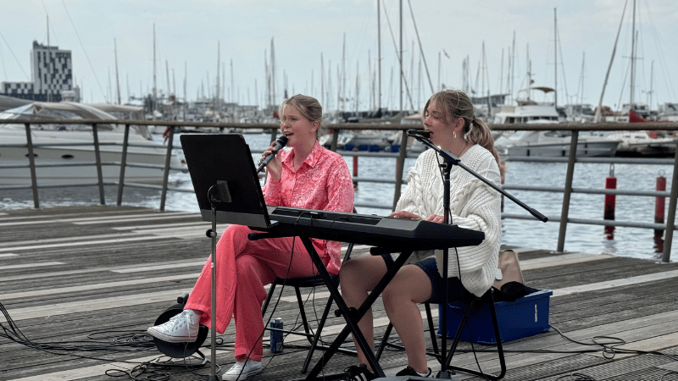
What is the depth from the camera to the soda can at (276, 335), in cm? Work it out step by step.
Edge pixels: (276, 317), (277, 353)
Physical size parallel to the image plane ≈ 15.2 cm
Apparent size = √((277 - 276)² + (353 - 317)²) = 36 px
Focal length ≈ 820 px
Distance = focal length · physical size / apparent size = 820 · 15.2 / 36 = 346.2 cm
